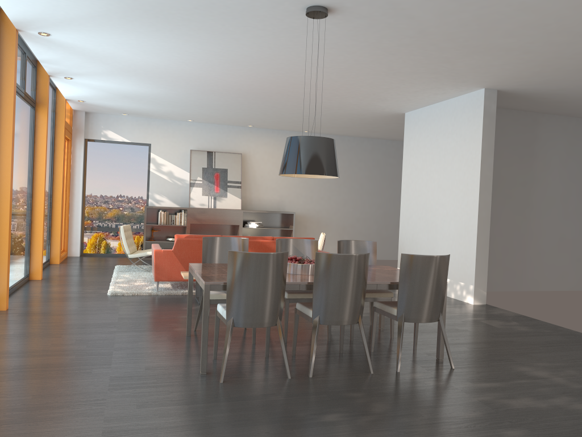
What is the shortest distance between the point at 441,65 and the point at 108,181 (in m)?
7.87

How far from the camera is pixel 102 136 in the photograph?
11.1 metres

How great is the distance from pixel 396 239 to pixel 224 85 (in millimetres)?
7239

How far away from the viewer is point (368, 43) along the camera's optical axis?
5.56 meters

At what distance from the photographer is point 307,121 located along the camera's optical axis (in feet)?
35.7

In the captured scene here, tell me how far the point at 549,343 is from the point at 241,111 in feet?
22.7

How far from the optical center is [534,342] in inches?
210

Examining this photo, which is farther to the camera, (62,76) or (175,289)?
(62,76)

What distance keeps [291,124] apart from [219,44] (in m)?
5.67

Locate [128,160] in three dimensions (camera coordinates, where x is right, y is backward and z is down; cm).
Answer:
(-367, -1139, -122)

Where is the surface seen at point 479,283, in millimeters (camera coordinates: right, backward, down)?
(2758, -7377, 1017)

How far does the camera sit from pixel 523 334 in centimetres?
566

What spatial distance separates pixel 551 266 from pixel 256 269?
7.28m

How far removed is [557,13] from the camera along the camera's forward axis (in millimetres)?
4502

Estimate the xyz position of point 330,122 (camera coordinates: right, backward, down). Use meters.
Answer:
(0.85, -10.82, -1.97)

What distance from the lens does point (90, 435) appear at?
2.81m

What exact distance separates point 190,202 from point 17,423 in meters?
8.67

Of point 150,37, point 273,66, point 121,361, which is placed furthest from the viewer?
point 273,66

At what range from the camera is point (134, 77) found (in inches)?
301

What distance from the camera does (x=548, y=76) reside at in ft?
21.5

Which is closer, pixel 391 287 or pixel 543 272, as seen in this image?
pixel 391 287

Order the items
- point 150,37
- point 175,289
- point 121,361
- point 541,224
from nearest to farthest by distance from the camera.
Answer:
point 121,361 → point 150,37 → point 175,289 → point 541,224

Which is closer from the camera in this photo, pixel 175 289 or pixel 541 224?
pixel 175 289
